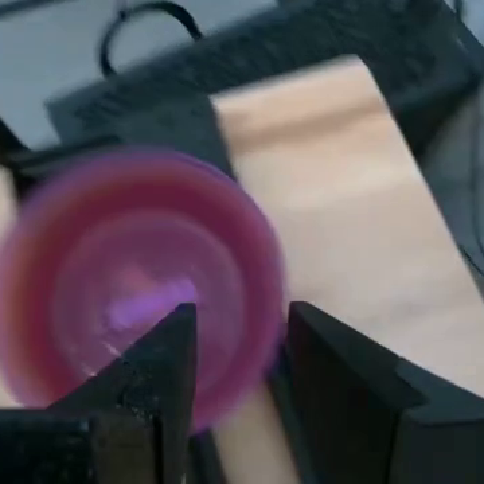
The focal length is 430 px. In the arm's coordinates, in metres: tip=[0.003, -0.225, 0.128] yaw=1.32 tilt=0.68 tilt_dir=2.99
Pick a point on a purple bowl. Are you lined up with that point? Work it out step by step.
Purple bowl: pixel (143, 291)
Going straight down, the gripper lands at: (237, 346)
Gap right in the image ≈ -0.044 m
Gap up in the image ≈ 0.026 m
Image right, in the arm's axes = (cos(yaw), sin(yaw)) = (cos(1.32), sin(1.32)) = (0.248, 0.969)
Image up, in the arm's axes = (-sin(yaw), cos(yaw)) = (-0.969, 0.248)
Move = gap right × image right + gap up × image up = -0.044 × (0.248, 0.969) + 0.026 × (-0.969, 0.248) = (-0.036, -0.036) m
New position = tip + move = (0.003, -0.225) + (-0.036, -0.036) = (-0.033, -0.261) m
Length of the move = √((-0.036)² + (-0.036)²) = 0.051 m
Lined up (within 0.02 m)? 0.051 ≥ 0.02, so no
